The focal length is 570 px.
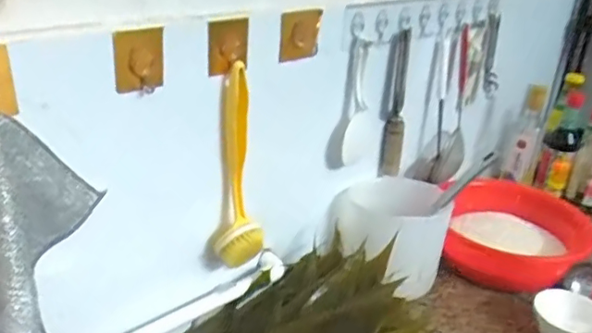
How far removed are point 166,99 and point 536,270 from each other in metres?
0.647

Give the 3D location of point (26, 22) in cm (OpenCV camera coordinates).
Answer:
(-24.6, -13.1, 52.1)

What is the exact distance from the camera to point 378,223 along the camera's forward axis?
93.9 centimetres

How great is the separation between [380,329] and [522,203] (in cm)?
60.7

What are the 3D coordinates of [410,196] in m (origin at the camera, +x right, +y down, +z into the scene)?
(0.196, 0.051, 0.978)

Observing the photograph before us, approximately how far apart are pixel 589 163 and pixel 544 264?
1.406ft

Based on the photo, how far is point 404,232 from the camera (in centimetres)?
92.7

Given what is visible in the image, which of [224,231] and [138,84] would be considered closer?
[138,84]

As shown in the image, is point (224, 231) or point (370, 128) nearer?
point (224, 231)

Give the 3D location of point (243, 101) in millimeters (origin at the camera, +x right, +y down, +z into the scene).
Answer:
(-64, -80, 700)

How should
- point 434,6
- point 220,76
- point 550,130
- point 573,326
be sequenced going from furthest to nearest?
point 550,130, point 434,6, point 573,326, point 220,76

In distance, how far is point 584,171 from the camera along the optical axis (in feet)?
4.165

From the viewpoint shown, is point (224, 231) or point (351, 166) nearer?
point (224, 231)

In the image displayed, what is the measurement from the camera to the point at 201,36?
65.4 centimetres

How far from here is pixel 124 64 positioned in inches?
23.11

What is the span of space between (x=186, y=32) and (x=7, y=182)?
0.264 metres

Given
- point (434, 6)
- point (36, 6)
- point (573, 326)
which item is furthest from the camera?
point (434, 6)

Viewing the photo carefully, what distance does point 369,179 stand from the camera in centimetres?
97.8

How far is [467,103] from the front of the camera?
129.8cm

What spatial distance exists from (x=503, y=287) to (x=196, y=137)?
58.5 centimetres

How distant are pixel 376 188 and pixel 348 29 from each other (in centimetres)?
28.0

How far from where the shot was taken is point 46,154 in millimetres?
545

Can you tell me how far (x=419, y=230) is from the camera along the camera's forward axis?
3.029 ft
